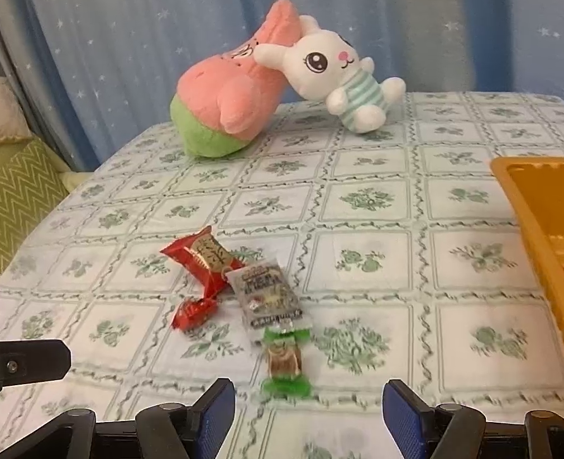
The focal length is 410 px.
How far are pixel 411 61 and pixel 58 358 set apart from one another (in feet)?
2.351

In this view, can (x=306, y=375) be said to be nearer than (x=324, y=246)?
Yes

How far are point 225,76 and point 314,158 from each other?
156 mm

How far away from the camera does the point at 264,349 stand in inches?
9.99

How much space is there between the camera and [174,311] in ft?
1.068

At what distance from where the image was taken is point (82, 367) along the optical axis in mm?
293

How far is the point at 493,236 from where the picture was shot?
31.6 centimetres

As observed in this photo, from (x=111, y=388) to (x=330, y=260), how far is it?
19.7 cm

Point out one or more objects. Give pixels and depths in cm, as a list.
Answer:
- orange basket (560, 214): 29.3 cm
- small red candy (197, 312): 30.1 cm
- green-wrapped candy (285, 363): 24.1 cm
- grey printed packet (267, 296): 28.7 cm
- large red wrapped snack (203, 256): 32.6 cm

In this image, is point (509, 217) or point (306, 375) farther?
point (509, 217)

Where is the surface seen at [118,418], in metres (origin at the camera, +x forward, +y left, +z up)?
(0.246, 0.112, -0.123)

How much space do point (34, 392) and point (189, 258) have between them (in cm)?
17.2

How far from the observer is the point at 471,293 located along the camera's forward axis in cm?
27.2

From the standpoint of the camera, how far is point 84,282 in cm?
39.0

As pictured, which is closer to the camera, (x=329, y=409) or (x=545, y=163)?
(x=329, y=409)

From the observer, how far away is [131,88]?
1.083 m

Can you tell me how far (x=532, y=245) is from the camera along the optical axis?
213mm

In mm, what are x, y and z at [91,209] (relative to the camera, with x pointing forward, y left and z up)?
(522, 254, 32)
